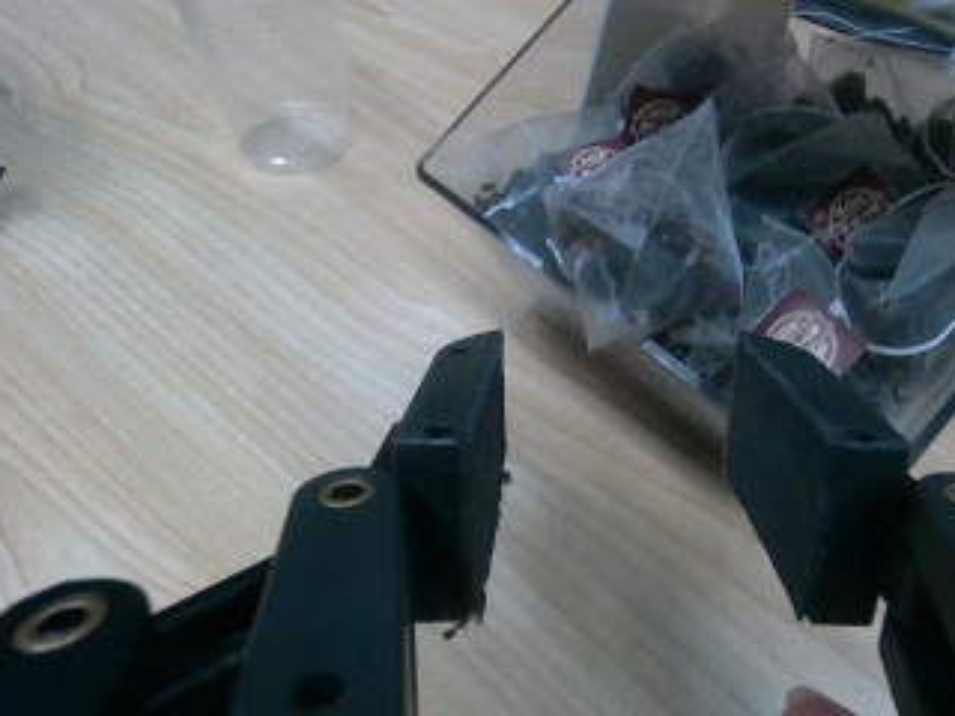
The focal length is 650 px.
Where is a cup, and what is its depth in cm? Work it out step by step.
Position in the image: (267, 43)
Opposite edges: (218, 99), (342, 42)
Size in pixels = √((342 − 218)² + (99 − 42)²) = 136 px
Physical size ≈ 5.4 cm
Distance from the camera = focal length × physical size / size in pixels = 650 × 5.4 / 136 = 25.8 cm
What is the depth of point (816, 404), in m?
0.080
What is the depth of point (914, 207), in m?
0.141
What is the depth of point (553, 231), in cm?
14.7
